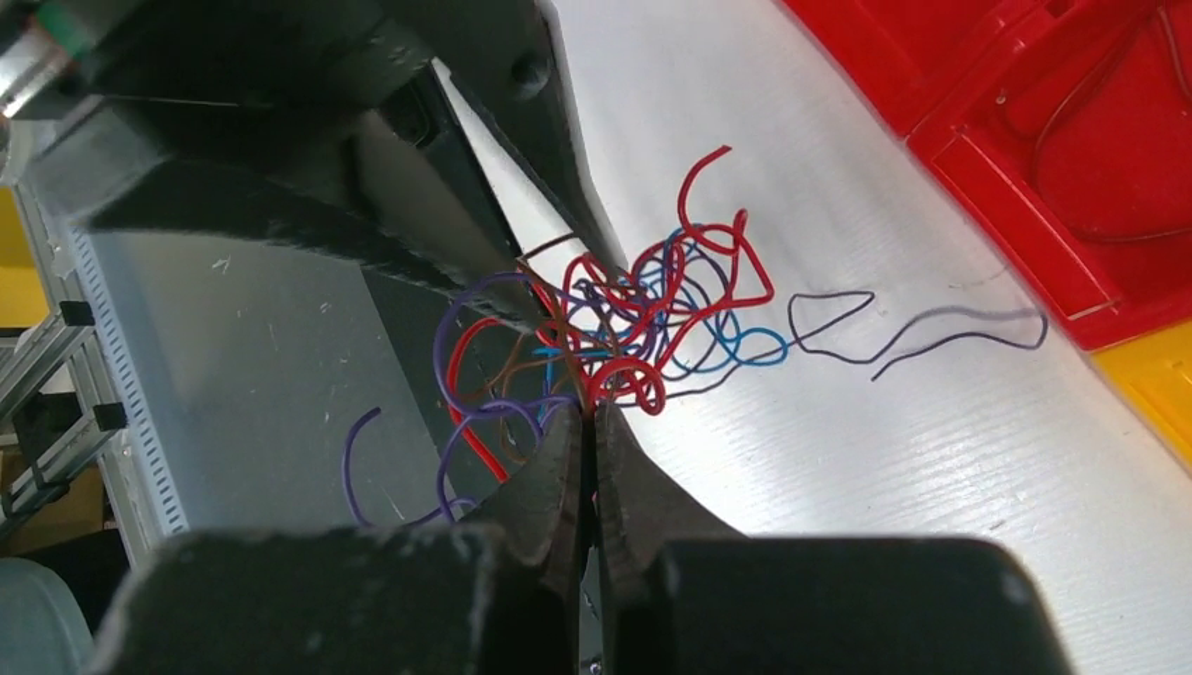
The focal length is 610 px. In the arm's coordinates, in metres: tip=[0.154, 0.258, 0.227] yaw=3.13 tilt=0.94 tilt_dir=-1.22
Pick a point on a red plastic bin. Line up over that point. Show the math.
Red plastic bin: pixel (1053, 141)
Spot straight below the gripper: (763, 366)
Gap right in the image ≈ 0.133 m
Gap up in the image ≈ 0.107 m
Image right, in the arm's axes = (cos(yaw), sin(yaw)) = (cos(3.13), sin(3.13)) = (-1.000, 0.012)
Image up, in the arm's axes = (-sin(yaw), cos(yaw)) = (-0.012, -1.000)
Move = gap right × image right + gap up × image up = 0.133 × (-1.000, 0.012) + 0.107 × (-0.012, -1.000) = (-0.134, -0.105) m
New position = tip + move = (0.154, 0.258) + (-0.134, -0.105) = (0.020, 0.153) m
Length of the move = √((-0.134)² + (-0.105)²) = 0.170 m
Already lined up (within 0.02 m)? 0.170 ≥ 0.02, so no
